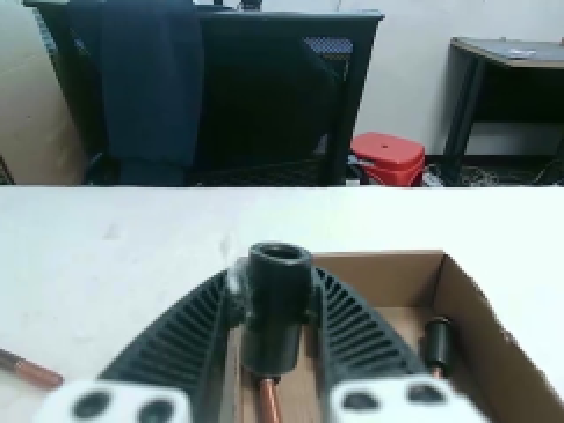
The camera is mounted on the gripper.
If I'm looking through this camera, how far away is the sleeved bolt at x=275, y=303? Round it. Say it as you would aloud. thirteen centimetres
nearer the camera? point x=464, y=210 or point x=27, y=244 point x=27, y=244
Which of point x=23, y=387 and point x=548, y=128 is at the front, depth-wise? point x=23, y=387
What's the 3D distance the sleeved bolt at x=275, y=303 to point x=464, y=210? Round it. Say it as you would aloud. forty-three centimetres
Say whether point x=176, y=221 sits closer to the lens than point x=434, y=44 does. yes
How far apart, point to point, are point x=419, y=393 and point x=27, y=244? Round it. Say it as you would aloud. forty-one centimetres
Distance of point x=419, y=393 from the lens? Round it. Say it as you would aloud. eight centimetres
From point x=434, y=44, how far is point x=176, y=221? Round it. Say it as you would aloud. two hundred seventy-six centimetres
